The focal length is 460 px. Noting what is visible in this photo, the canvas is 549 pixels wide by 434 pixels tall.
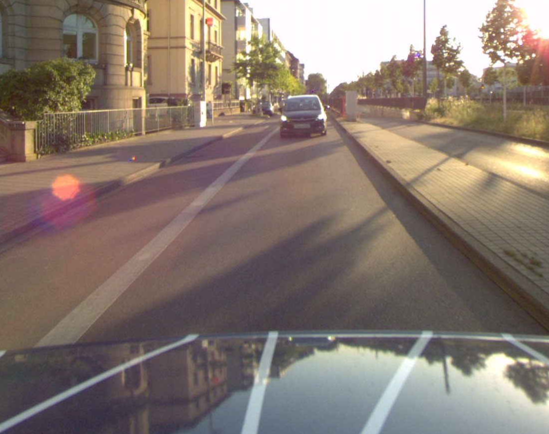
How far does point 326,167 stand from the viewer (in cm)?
1069

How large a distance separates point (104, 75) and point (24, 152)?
777 cm

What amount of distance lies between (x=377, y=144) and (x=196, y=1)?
89.6 feet

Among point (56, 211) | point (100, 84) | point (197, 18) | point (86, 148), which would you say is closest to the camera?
point (56, 211)

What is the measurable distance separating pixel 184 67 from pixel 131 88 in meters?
16.4

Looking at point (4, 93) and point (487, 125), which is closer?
point (4, 93)

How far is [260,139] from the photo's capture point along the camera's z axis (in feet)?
59.0

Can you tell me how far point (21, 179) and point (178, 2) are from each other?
1102 inches

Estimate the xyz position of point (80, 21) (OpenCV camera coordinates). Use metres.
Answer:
(-7.42, -7.31, 16.08)

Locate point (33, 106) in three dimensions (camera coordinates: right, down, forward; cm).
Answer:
(-593, -269, 1084)

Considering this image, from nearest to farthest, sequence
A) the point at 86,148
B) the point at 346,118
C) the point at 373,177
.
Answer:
the point at 373,177, the point at 86,148, the point at 346,118

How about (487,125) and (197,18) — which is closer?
(487,125)

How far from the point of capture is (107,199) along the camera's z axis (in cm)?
825

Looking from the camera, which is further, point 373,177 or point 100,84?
point 100,84

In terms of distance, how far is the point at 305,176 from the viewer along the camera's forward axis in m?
9.60

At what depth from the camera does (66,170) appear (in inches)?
404

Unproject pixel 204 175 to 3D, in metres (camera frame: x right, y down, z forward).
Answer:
(-1.59, -0.94, 10.28)

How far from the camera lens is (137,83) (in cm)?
1887

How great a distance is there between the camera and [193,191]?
8.69 m

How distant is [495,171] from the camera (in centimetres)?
954

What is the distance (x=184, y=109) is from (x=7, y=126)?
12185 millimetres

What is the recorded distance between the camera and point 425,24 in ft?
114

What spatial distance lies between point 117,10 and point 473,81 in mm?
63459
